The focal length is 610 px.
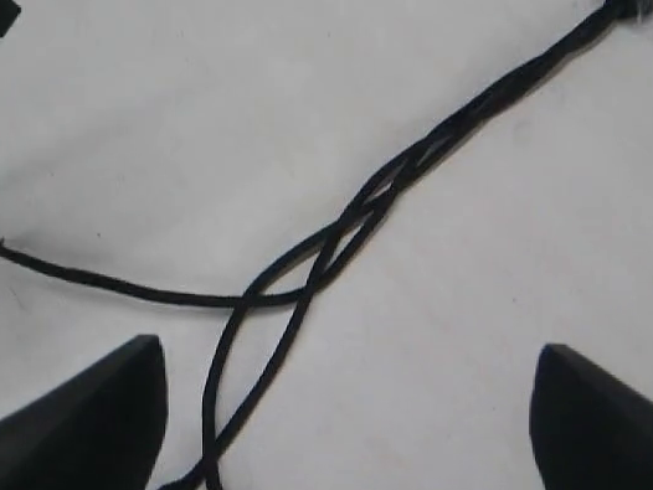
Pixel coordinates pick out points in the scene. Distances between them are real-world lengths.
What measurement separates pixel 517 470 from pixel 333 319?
124 mm

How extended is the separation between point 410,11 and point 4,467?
0.436 metres

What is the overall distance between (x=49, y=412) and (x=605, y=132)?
423 millimetres

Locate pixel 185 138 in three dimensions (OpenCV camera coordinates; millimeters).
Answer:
(-88, -67, 381)

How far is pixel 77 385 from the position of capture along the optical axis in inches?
3.73

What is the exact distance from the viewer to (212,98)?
39.6 centimetres

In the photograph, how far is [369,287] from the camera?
355 mm

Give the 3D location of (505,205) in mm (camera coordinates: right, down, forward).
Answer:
(114, -25, 389)

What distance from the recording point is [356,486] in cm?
31.0

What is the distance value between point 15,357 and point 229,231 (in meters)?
0.127

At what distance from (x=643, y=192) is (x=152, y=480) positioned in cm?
39.5

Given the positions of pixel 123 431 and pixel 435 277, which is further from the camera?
pixel 435 277

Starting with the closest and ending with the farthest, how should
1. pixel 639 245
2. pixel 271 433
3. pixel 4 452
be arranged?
pixel 4 452 < pixel 271 433 < pixel 639 245

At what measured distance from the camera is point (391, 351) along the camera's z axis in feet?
1.117

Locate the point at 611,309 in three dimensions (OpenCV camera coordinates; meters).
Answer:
(0.171, 0.039, 0.368)

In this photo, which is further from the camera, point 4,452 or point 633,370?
point 633,370

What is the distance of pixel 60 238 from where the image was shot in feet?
1.131

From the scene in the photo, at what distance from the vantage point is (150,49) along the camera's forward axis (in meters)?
0.405

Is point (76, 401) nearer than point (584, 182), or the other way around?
point (76, 401)

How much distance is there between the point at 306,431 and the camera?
0.318 meters

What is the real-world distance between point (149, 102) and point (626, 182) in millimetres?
317

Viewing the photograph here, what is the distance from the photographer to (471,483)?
317 millimetres

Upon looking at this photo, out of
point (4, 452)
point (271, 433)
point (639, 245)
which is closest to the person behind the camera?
point (4, 452)
